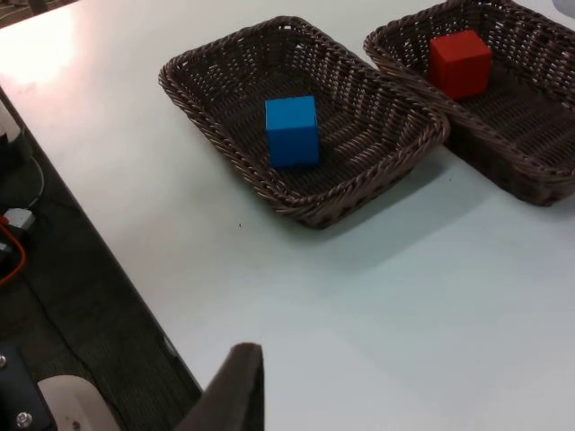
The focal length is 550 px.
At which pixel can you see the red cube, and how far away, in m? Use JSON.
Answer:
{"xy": [460, 63], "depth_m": 0.571}

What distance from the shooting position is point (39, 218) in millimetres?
1629

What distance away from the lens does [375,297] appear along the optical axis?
46.2cm

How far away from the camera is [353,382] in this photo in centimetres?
41.3

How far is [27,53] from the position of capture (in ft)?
2.54

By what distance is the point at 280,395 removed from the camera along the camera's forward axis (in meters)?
0.41

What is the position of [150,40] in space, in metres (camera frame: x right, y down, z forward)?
(-0.190, -0.266, 0.770)

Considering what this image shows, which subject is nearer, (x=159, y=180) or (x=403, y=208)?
(x=403, y=208)

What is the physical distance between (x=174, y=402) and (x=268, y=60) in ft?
2.75

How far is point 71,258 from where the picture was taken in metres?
1.52

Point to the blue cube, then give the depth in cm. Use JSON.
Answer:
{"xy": [292, 132], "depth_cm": 52.8}

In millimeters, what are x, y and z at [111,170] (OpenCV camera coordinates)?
(-189, -66, 595)

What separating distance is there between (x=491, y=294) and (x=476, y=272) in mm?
24

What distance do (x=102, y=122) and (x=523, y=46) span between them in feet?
1.61

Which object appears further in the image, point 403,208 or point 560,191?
point 403,208

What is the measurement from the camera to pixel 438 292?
18.15 inches

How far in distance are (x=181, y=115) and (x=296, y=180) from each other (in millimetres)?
190

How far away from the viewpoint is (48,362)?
131.5cm

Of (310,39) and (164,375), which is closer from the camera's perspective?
(310,39)
